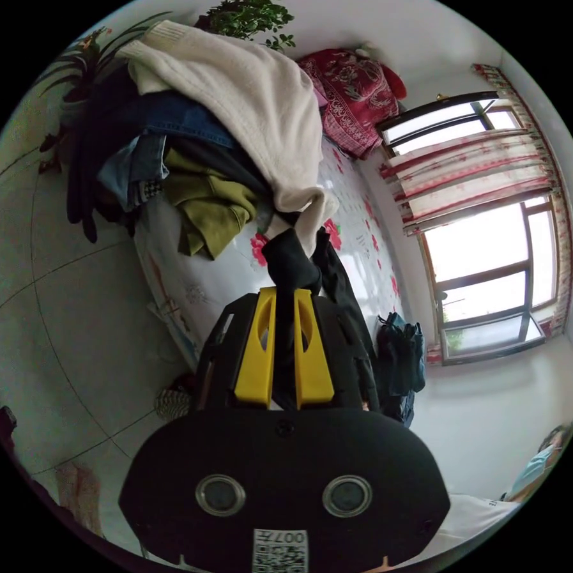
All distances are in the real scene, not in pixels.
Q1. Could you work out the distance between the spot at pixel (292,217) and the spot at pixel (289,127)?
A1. About 24.7 cm

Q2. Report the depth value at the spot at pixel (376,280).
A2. About 106.3 cm

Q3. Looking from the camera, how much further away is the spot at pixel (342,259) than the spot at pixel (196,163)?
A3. About 49.5 cm

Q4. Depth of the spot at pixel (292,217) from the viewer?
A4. About 48.5 cm

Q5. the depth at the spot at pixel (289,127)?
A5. About 34.8 cm

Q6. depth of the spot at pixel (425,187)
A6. About 132.8 cm

